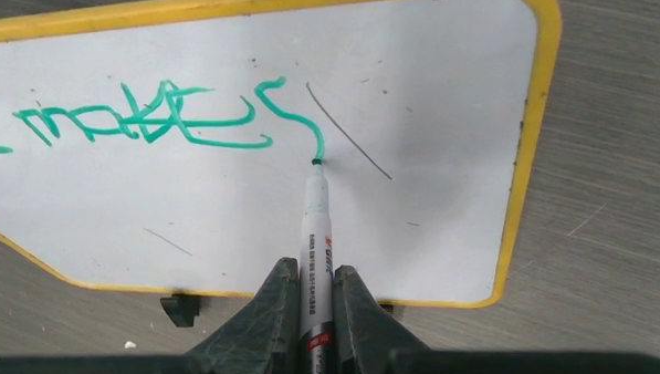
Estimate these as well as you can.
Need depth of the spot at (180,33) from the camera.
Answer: 14.3 centimetres.
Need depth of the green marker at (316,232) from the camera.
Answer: 14.6 centimetres.
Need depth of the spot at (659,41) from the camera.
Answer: 26.8 centimetres.
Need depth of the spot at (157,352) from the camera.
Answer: 36.1 centimetres.
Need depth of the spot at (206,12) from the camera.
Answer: 13.6 centimetres.
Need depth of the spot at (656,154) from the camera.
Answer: 27.2 centimetres.
